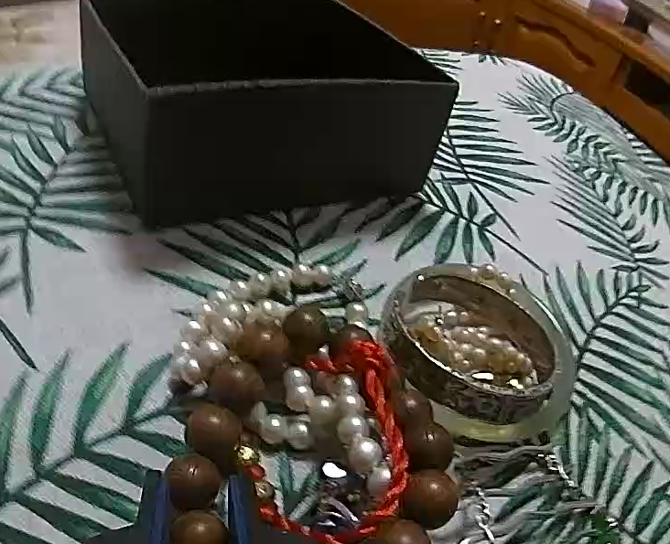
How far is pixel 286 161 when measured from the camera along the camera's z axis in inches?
8.06

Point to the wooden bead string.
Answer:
(197,536)

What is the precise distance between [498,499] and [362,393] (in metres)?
0.06

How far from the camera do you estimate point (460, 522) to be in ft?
0.48

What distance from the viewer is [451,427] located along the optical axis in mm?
156

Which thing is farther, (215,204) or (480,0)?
(480,0)

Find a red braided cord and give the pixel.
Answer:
(371, 385)

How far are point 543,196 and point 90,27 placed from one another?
9.46 inches

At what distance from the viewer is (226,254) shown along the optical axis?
0.20 meters

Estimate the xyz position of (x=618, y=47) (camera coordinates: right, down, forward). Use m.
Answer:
(0.702, -0.544, 1.154)

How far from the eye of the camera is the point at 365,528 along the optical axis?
113 millimetres

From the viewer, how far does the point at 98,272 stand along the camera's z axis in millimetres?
179

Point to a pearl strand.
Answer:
(349, 429)

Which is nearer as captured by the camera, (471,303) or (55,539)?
(55,539)

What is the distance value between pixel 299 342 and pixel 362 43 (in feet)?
0.57

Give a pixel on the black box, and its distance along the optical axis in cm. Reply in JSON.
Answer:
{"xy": [256, 120], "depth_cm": 18.4}

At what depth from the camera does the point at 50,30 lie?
1.02m

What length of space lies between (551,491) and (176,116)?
16.6 cm

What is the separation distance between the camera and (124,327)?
16.5 cm

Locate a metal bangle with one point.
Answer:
(467, 357)

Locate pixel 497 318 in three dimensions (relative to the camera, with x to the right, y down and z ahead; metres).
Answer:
(0.058, 0.015, 0.192)

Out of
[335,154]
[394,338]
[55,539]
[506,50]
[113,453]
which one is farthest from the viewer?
[506,50]
